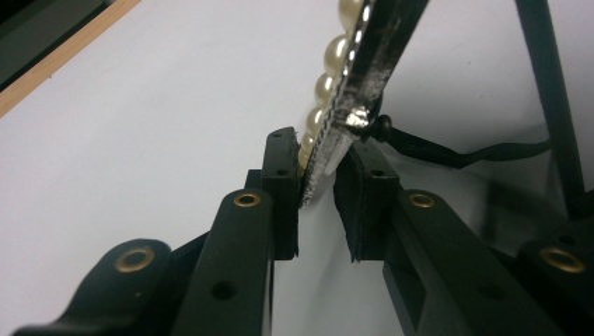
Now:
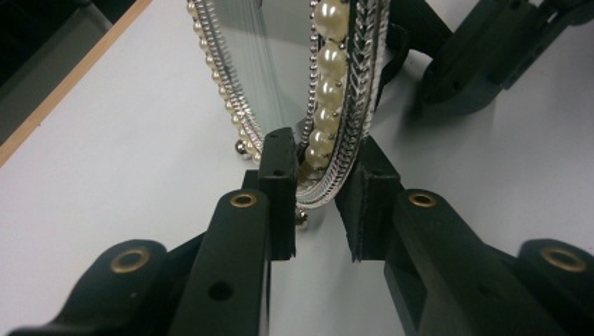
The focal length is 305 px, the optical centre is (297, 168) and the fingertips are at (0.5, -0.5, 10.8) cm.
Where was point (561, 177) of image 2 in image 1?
out of view
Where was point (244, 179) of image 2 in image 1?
[342, 159]
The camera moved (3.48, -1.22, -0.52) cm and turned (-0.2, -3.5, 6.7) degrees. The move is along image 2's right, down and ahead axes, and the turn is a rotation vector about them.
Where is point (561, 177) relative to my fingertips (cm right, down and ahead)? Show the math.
Same point in image 1: out of view, so can't triangulate
Depth ≈ 11.5 cm
Right of the camera ≈ 10.1 cm
Down from the camera ≈ 0.3 cm
From the fingertips = (right, down, depth) - fingertips = (10.1, 0.3, 11.5) - (0.5, -0.5, 10.8) = (9.6, 0.8, 0.7) cm
Between the fingers? no
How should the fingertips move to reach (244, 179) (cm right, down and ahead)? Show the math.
Same point in image 1: (342, 159)
Lens distortion: small
Without the rotation = (342, 159) rotated by (0.2, 3.5, -6.7) degrees = (360, 151)
Disparity in x = 360 - 244 = 116 px
Pixels from centre = 360 - 297 = 63 px
Depth = (focal length × move right - pixels from centre × move ahead) / disparity = (305 × 3.48 - 63 × (-0.52)) / 116 = (1061.4 - (-32.76)) / 116 = 1094.16 / 116 = 9.4 cm
Right of the camera = (x - centre x) × depth / focal length = (244 - 297) × 9.4 / 305 = -1.6 cm
Down from the camera = (y - centre y) × depth / focal length = (179 - 168) × 9.4 / 305 = 0.3 cm
From the fingertips = (right, down, depth) - fingertips = (-1.6, 0.3, 9.4) - (0.5, -0.5, 10.8) = (-2.1, 0.8, -1.4) cm
Between the fingers? maybe
